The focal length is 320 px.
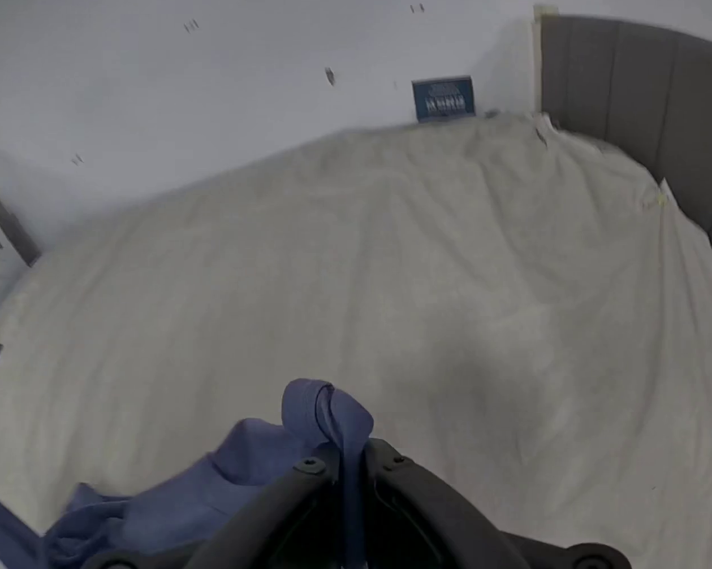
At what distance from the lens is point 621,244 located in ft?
1.03

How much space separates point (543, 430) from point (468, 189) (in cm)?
37.2

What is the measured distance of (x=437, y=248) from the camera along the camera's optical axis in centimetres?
38.7

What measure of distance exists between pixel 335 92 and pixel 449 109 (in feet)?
1.11

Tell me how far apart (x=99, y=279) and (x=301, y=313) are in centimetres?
55.7

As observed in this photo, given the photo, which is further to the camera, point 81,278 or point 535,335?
point 81,278

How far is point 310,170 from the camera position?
0.68 metres

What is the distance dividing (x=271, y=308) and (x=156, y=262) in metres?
0.34

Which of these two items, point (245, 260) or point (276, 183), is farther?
point (276, 183)

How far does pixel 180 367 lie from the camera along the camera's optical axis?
0.34 metres

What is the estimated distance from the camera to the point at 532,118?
0.68 metres

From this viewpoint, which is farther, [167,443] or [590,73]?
[590,73]

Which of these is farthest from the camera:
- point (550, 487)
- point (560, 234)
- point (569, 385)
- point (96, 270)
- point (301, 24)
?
point (301, 24)

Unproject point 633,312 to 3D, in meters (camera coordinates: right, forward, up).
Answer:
(0.287, 0.251, -0.024)

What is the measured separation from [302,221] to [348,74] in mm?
565

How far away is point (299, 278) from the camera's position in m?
0.41

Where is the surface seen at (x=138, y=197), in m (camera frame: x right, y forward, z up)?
(-0.806, 0.995, 0.335)

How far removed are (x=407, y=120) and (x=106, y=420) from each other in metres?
0.99

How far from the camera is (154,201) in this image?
35.33 inches

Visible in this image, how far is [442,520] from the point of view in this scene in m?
0.06

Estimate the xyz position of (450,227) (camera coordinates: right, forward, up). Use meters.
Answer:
(0.125, 0.411, 0.077)

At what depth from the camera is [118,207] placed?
1010mm

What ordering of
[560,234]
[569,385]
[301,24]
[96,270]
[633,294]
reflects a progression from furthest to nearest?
[301,24] → [96,270] → [560,234] → [633,294] → [569,385]
